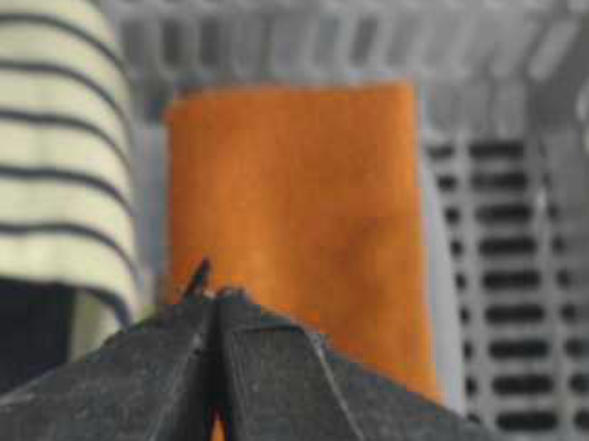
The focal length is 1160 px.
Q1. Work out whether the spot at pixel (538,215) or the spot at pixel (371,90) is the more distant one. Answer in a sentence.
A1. The spot at pixel (538,215), it's more distant.

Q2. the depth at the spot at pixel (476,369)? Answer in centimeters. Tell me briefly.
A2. Estimated at 43.1 centimetres.

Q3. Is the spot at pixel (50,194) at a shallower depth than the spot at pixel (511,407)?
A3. yes

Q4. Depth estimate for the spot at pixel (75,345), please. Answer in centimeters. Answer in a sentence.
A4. It's about 32.6 centimetres away.

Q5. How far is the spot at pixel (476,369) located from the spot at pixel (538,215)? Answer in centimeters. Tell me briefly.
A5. Looks like 7.0 centimetres.

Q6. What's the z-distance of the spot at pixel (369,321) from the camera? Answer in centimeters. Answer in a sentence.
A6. The spot at pixel (369,321) sits about 33.7 centimetres away.

